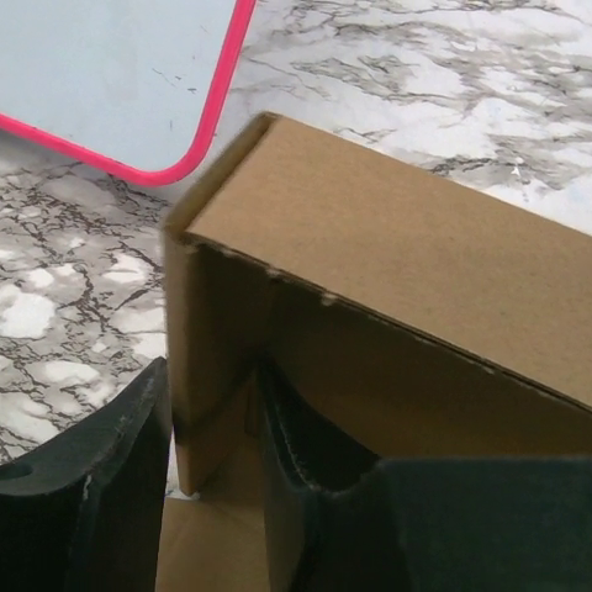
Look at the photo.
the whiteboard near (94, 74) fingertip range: 13.6 cm.
